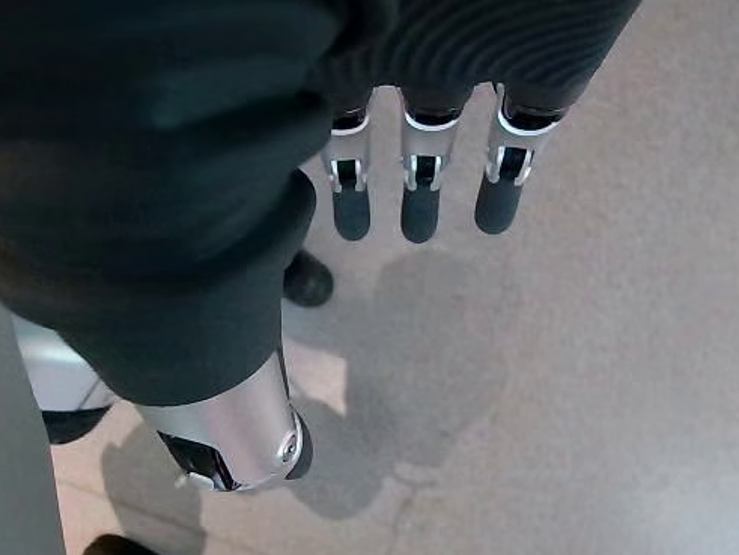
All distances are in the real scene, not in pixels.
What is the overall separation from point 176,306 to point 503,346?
49.5 centimetres

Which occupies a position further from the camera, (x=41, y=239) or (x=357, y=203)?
(x=357, y=203)

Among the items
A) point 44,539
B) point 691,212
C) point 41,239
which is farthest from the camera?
point 691,212

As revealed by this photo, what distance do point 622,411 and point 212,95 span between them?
0.579 m

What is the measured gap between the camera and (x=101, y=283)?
7.1 centimetres

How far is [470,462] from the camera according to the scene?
52.8cm

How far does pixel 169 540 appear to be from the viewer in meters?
0.549

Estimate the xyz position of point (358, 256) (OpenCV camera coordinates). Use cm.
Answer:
(-1.2, -2.3, 54.5)

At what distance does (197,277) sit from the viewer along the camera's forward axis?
7.3 centimetres

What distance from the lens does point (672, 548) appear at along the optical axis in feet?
1.685

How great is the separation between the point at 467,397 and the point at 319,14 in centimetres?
51.6

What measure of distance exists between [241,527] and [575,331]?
45.3 centimetres

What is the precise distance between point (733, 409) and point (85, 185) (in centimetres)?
65.1

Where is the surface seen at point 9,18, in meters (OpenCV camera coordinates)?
(-0.032, -0.023, 0.045)

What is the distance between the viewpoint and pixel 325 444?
0.540 m

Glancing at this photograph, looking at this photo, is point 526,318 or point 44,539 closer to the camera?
point 44,539

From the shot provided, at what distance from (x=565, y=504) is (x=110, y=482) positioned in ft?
1.787

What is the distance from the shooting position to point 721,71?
0.524 meters

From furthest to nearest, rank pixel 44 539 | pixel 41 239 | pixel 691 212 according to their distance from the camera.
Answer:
1. pixel 691 212
2. pixel 44 539
3. pixel 41 239

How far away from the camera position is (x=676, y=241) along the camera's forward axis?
522 mm

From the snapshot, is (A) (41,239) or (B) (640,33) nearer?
(A) (41,239)

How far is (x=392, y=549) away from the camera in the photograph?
53.1 centimetres

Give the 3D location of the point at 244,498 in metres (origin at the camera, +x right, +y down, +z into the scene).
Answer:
(-0.150, 0.265, 0.543)
